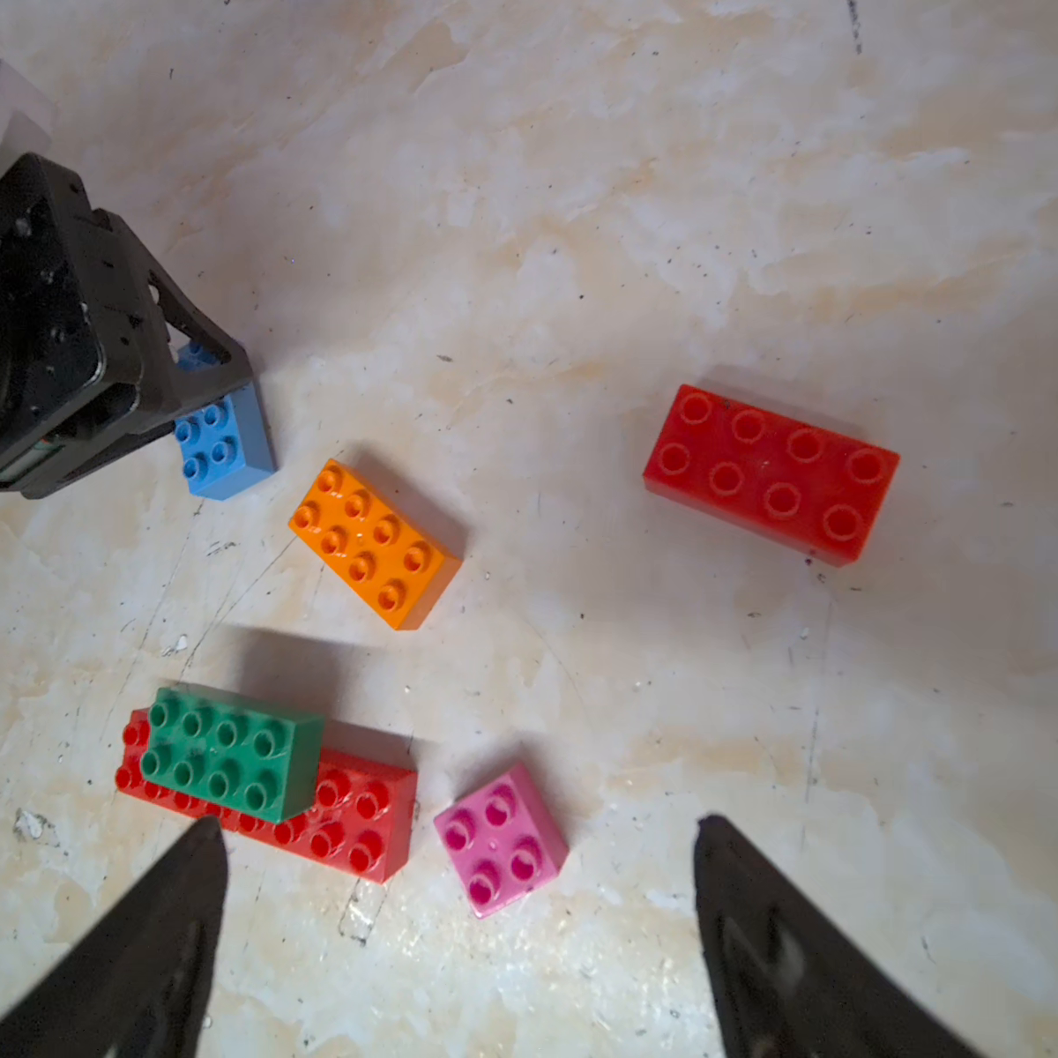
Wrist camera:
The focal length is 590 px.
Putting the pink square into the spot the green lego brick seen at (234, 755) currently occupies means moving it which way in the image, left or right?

Left.

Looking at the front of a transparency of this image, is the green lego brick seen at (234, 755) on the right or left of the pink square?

Left.

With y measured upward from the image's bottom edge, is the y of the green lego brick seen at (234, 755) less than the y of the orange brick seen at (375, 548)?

Yes.

